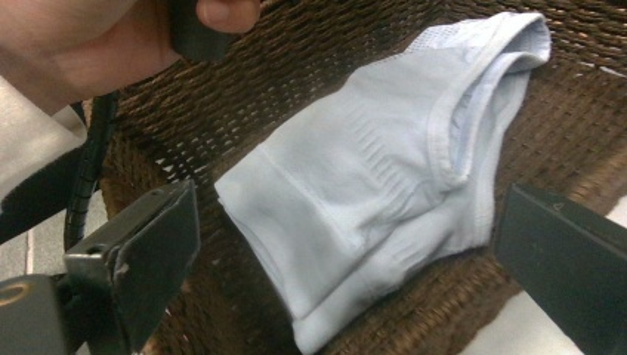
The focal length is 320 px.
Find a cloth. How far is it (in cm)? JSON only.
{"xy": [355, 197], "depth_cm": 21.1}
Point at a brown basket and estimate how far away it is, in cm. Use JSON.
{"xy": [198, 114], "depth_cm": 29.1}
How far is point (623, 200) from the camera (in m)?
0.223
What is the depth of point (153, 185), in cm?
25.7
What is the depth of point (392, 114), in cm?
21.6
